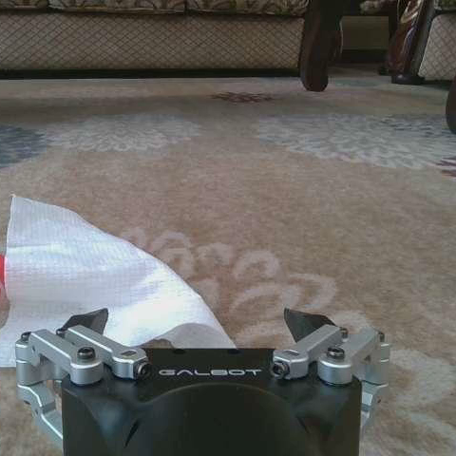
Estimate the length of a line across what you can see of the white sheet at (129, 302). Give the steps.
True span ≈ 14.8 cm
Edges: (6, 281), (215, 318)
Span in pixels = √((215 - 6)² + (318 - 281)²) = 212 px
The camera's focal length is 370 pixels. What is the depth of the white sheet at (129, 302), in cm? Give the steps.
Depth = focal length · true span / span in pixels = 370 · 14.8 / 212 = 25.8 cm
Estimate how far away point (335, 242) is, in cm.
36.7
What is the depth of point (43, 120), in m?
0.868
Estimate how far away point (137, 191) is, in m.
0.482
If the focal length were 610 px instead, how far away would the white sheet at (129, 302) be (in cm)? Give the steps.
Depth = focal length · true span / span in pixels = 610 · 14.8 / 212 = 42.6 cm
